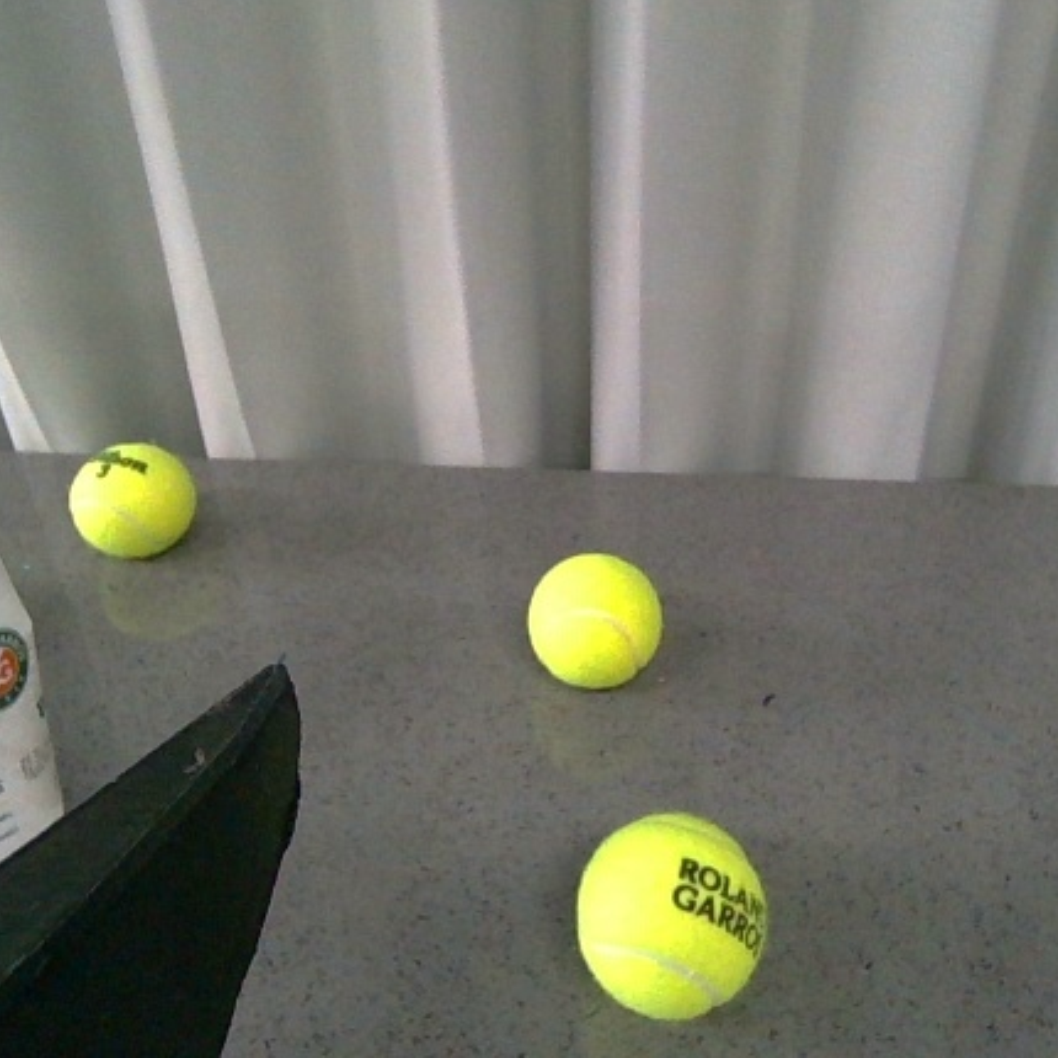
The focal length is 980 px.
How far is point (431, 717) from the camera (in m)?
0.493
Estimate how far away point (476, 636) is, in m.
0.548
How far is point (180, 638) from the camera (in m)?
0.545
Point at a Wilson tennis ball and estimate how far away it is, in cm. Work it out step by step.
Position in the image: (131, 493)
Opposite edges: (132, 444), (132, 557)
Span in pixels = 557 - 444 = 113 px
Real span ≈ 6.9 cm
Depth = focal length · real span / span in pixels = 980 · 6.9 / 113 = 59.8 cm
